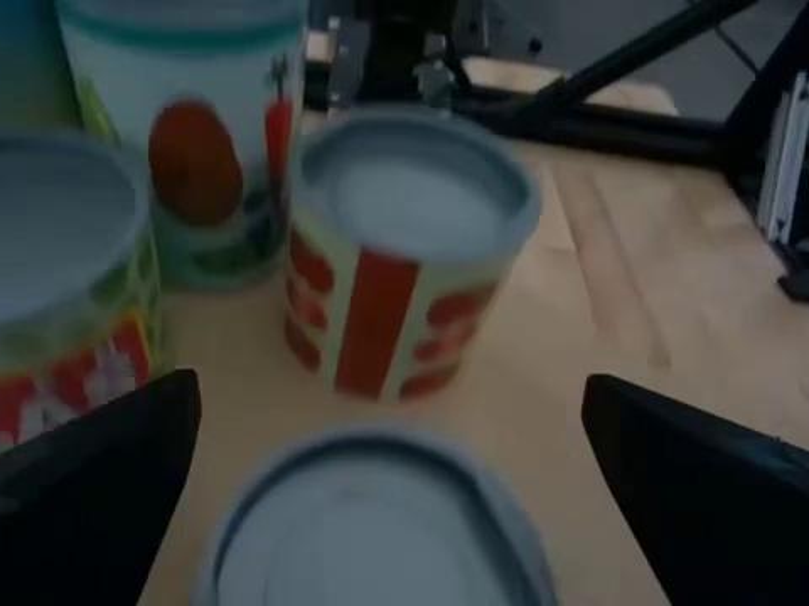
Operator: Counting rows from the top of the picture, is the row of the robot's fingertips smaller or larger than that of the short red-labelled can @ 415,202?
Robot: larger
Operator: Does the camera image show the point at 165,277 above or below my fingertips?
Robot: above
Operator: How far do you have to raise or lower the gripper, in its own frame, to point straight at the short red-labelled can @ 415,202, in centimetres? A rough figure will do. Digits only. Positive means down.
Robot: -3
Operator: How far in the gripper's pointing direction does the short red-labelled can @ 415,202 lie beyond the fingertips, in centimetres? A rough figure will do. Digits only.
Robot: 4
